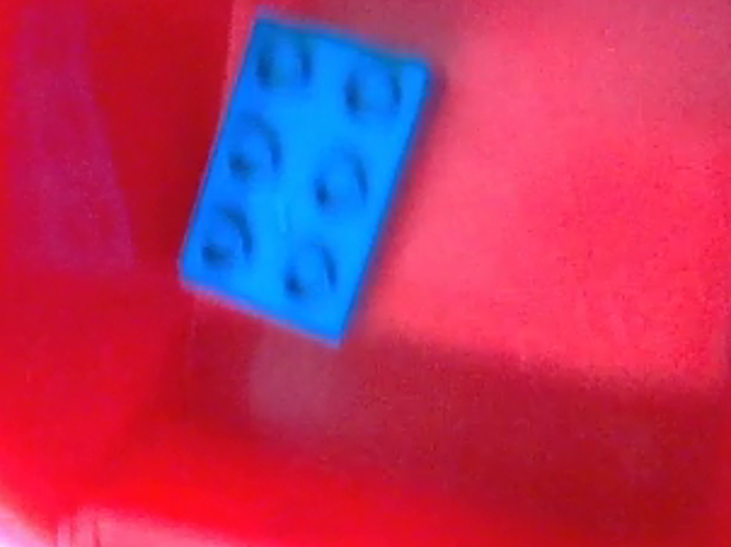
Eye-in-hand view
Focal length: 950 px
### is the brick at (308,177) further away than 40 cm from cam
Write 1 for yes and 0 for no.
0

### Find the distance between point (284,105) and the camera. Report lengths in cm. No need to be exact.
17 cm

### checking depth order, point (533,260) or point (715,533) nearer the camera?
point (715,533)

